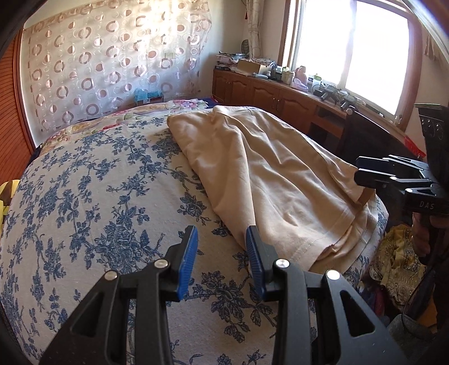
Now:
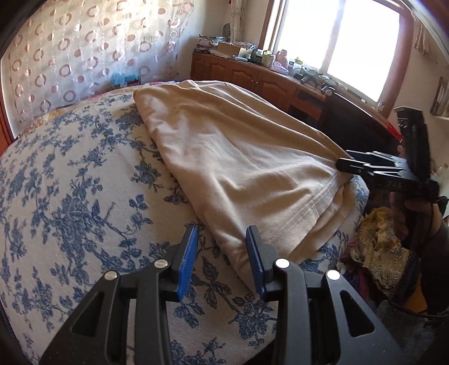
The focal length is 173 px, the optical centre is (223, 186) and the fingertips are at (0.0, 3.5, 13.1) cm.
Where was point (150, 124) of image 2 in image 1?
[189, 154]
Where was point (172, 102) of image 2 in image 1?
[208, 132]
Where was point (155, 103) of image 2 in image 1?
[191, 131]
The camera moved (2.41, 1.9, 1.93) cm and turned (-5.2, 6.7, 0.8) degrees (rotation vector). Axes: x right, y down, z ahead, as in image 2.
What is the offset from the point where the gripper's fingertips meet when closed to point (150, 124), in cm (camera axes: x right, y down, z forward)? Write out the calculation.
Same point in image 1: (189, 154)
Lens distortion: too large to triangulate
Estimated depth ≈ 21.2 cm
Right of the camera ≈ -10.0 cm
Down from the camera ≈ -8.6 cm
From the fingertips = (right, down, depth) − fingertips = (-10.0, -8.6, 21.2) − (0.0, 3.5, 13.1) = (-10.0, -12.1, 8.1) cm
Between the fingers? no
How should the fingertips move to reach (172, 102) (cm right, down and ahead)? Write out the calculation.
Same point in image 1: (208, 132)
Lens distortion: too large to triangulate
Estimated depth ≈ 23.6 cm
Right of the camera ≈ -7.8 cm
Down from the camera ≈ -12.9 cm
From the fingertips = (right, down, depth) − fingertips = (-7.8, -12.9, 23.6) − (0.0, 3.5, 13.1) = (-7.8, -16.4, 10.5) cm
Between the fingers? no
